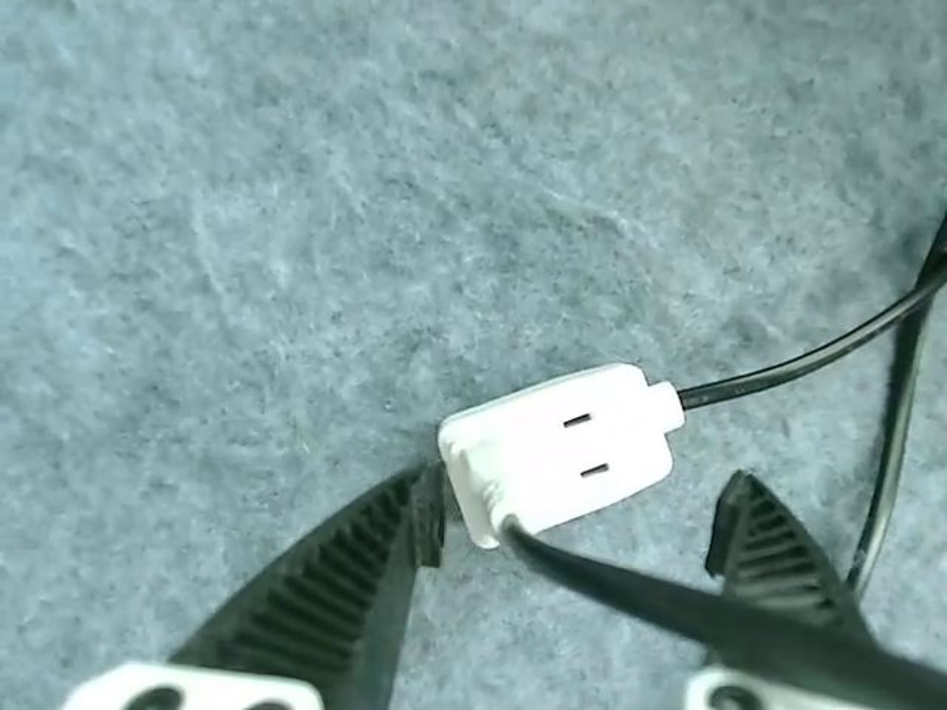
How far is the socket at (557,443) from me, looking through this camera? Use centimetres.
Approximately 14.7 centimetres.
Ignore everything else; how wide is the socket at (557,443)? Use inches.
About 1.2 inches.
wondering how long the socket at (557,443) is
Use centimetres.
5.6 centimetres, roughly.
